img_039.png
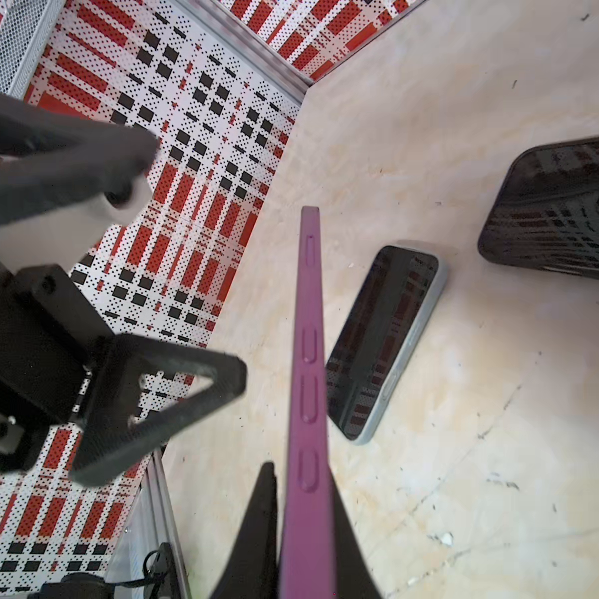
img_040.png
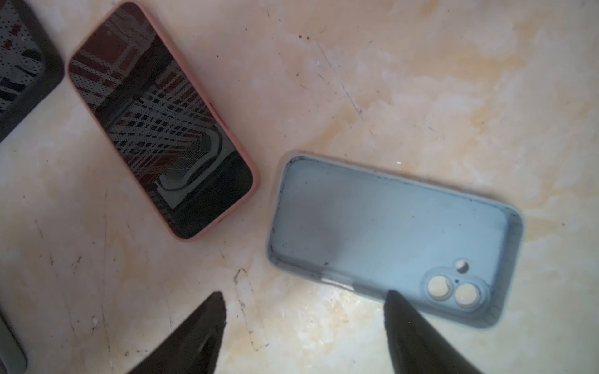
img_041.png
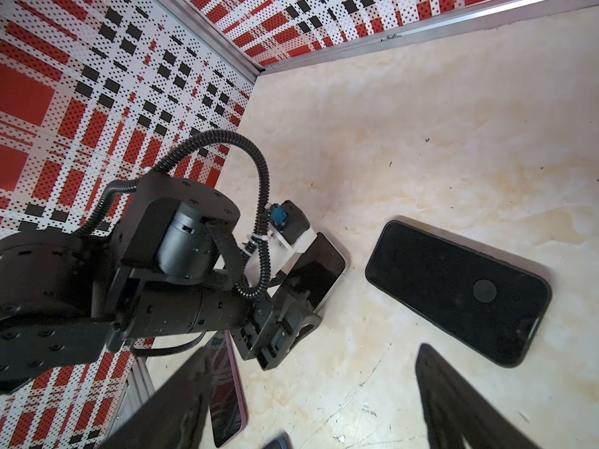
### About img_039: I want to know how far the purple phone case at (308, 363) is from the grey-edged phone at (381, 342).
198 millimetres

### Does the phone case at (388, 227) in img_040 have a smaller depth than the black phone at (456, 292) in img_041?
yes

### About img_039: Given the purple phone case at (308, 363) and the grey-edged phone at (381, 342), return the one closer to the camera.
the purple phone case

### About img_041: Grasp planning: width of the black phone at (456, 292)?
74 millimetres

